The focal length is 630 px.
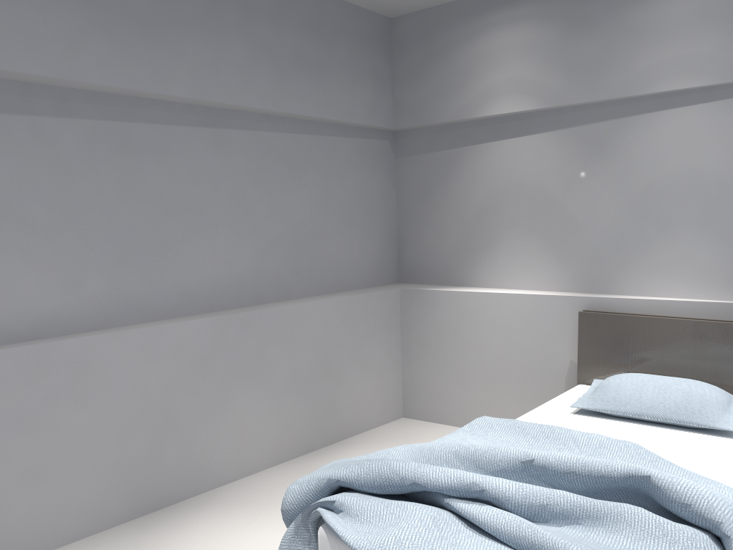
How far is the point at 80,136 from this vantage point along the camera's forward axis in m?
2.86

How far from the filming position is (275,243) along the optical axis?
376 centimetres

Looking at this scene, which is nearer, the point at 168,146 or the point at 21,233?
the point at 21,233

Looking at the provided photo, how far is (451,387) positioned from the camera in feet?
13.7

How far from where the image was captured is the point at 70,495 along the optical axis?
2779 millimetres

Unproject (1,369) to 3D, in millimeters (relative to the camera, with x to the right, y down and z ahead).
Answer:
(-1473, 379, 2559)

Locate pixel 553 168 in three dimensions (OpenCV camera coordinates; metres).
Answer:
(1.13, -0.64, 3.83)

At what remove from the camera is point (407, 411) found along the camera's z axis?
14.4ft

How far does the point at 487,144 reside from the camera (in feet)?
13.5

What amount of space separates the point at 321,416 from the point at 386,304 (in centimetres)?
87

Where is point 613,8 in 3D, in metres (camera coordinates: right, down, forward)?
(1.34, -1.45, 3.46)

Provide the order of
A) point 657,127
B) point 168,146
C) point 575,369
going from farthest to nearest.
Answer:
1. point 575,369
2. point 657,127
3. point 168,146

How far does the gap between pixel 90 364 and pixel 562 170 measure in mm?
2782

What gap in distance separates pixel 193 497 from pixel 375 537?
1743mm

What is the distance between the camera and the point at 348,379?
3996 mm

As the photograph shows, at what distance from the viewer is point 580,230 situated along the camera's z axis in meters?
3.75

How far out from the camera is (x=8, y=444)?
2590 mm

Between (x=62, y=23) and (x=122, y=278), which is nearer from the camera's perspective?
(x=62, y=23)

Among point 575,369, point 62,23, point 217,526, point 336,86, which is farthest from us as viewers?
point 336,86

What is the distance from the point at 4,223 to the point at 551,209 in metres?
2.90

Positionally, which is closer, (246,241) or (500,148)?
(246,241)

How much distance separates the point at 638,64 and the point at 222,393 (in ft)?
9.26

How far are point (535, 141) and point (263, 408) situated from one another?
227 centimetres
